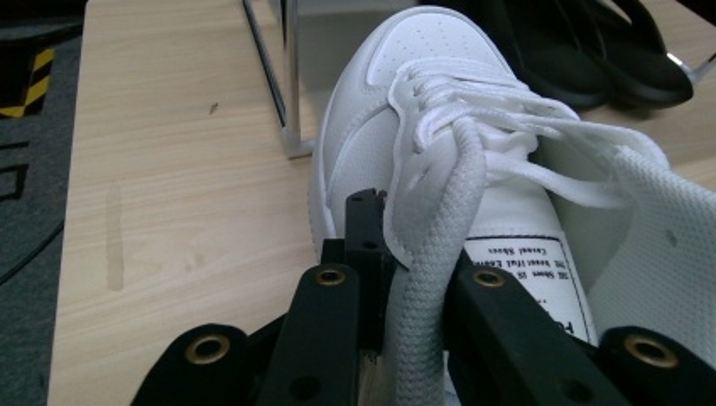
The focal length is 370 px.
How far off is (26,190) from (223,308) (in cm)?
104.1

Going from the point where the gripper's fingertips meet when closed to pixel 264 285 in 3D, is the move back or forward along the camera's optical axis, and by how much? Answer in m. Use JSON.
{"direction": "forward", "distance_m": 0.129}

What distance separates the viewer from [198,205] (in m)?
0.272

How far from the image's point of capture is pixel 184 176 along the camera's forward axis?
11.20 inches

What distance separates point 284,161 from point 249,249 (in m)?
0.083

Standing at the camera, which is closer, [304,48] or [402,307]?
[402,307]

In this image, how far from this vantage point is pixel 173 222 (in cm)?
26.1

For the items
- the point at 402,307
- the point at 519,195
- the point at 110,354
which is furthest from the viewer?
the point at 110,354

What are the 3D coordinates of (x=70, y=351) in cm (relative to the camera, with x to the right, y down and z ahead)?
(-16.6, 8.5, 21.0)

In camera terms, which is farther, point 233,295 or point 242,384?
point 233,295

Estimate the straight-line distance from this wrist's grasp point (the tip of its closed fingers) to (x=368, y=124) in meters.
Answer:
0.058

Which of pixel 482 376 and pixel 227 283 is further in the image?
pixel 227 283

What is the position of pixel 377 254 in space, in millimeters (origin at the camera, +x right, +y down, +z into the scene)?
(4, 12, 83)

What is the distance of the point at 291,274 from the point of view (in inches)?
9.80

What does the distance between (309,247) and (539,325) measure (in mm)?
212

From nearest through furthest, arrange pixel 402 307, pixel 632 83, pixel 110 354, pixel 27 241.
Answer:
1. pixel 402 307
2. pixel 110 354
3. pixel 632 83
4. pixel 27 241

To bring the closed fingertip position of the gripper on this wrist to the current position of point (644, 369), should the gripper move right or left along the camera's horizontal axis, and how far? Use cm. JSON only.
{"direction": "right", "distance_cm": 3.3}

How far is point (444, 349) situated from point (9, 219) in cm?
118.0

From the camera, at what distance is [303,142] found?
0.298 metres

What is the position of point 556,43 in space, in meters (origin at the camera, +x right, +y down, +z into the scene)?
(0.208, -0.168, 0.382)

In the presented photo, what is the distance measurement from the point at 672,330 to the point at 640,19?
18.11 inches

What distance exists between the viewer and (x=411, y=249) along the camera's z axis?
8.6 centimetres

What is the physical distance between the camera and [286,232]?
267 mm

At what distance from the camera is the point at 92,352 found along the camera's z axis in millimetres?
210

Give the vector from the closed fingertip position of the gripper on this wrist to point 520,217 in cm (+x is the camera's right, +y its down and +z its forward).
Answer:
(4.3, -0.3, 0.5)

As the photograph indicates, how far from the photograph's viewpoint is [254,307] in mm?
234

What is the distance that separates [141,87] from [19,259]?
2.599ft
